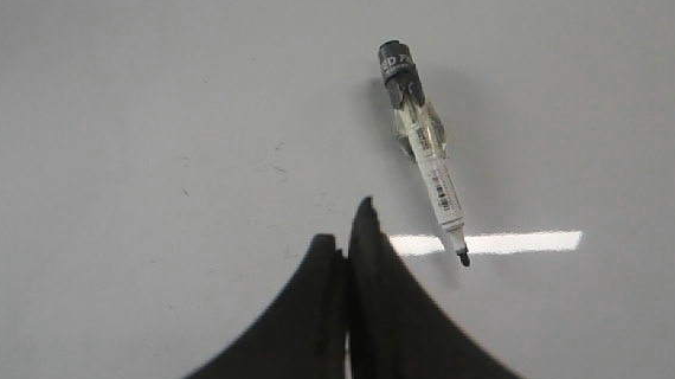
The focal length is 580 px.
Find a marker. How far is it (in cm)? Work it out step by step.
Location: (420, 135)
Edge pixels: (390, 42), (465, 265)
Size in pixels = sqrt((465 - 390)^2 + (265 - 42)^2) = 235 px
Actual size ≈ 13.4 cm
Distance = focal length * actual size / size in pixels = 580 * 13.4 / 235 = 33.1 cm
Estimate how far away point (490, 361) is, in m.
0.075
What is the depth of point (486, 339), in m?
0.331
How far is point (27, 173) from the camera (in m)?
0.352
